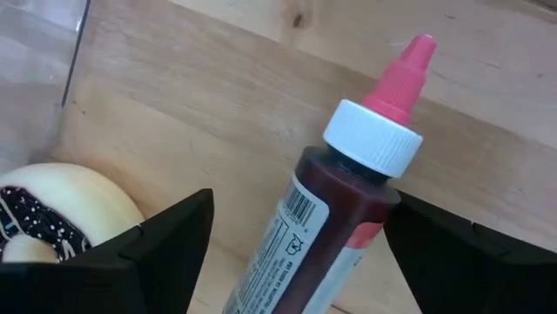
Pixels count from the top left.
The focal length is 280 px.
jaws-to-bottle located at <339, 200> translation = 0.3 in right / 0.7 in up / 1.1 in back
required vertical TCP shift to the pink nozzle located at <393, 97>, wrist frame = 1.7 in up
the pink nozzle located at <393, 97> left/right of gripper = right
